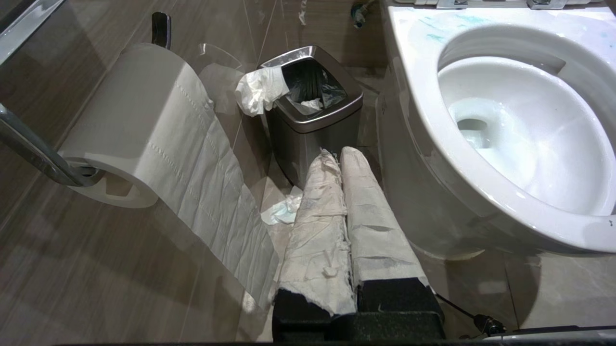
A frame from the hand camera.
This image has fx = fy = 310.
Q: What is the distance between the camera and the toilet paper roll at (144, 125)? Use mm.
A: 197 millimeters.
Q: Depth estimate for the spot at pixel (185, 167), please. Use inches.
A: 9.3 inches.
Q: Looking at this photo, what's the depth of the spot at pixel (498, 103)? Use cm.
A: 64.9 centimeters.
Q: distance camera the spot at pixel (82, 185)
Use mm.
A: 171 millimeters.
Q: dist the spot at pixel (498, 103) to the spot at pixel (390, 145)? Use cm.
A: 27.9 centimeters.
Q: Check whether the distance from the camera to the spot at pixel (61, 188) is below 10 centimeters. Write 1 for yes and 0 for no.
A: 0
